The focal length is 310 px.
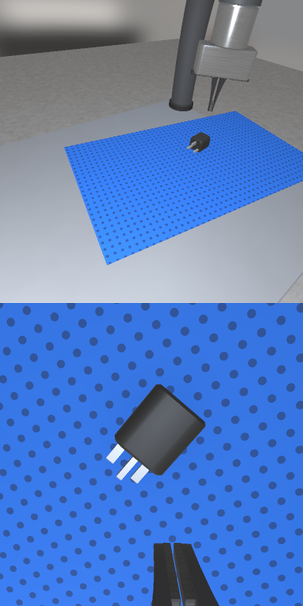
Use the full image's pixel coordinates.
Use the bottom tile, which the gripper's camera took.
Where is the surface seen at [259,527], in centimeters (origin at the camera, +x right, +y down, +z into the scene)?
(7.9, 5.4, 23.7)

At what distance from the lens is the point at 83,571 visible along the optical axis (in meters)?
0.246

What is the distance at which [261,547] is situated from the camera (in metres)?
0.240

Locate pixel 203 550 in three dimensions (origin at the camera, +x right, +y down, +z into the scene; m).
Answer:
(0.039, 0.073, 0.241)

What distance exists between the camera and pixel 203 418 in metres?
0.221

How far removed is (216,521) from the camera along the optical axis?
0.775 ft

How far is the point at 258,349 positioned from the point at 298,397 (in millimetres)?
42

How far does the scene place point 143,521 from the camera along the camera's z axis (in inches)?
9.33

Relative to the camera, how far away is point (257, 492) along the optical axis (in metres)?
0.231

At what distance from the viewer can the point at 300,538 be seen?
0.238m

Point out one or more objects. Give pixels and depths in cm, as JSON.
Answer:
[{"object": "charger", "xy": [156, 434], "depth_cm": 18.5}]

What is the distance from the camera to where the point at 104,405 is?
22.0 centimetres

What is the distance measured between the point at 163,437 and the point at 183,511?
0.245ft
